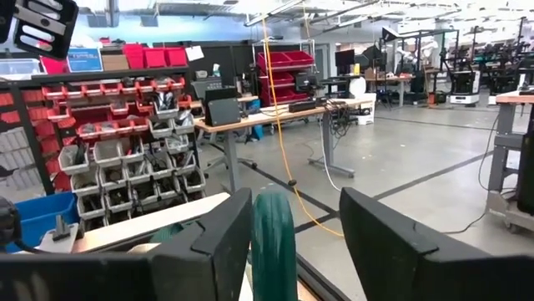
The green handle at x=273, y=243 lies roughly 2.1 cm from the fingertips.
